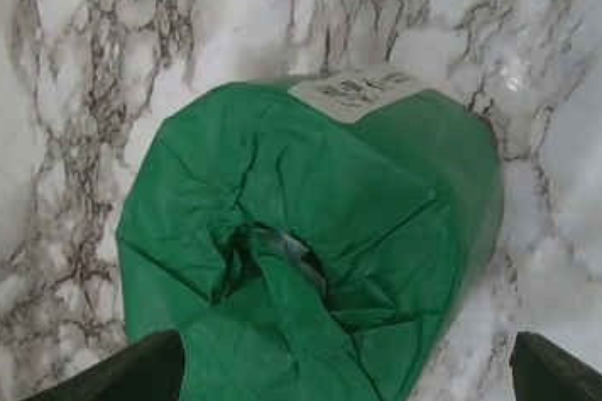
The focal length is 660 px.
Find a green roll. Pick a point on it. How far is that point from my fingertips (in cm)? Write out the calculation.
Where the fingertips would meet: at (344, 345), depth ≈ 14.9 cm
Green roll: at (310, 220), depth ≈ 18.3 cm
Forward = object depth − fingertip depth = 18.3 − 14.9 = 3.4 cm
Right of the fingertips ≈ -1.1 cm
Down from the fingertips ≈ -3.0 cm
Distance = √(forward² + right² + down²) = √(3.4² + (-1.1)² + (-3.0)²) = 4.7 cm
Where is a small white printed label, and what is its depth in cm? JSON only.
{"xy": [352, 93], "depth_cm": 19.6}
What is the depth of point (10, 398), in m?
0.427
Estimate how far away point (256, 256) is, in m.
0.201
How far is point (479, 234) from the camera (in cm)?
20.4
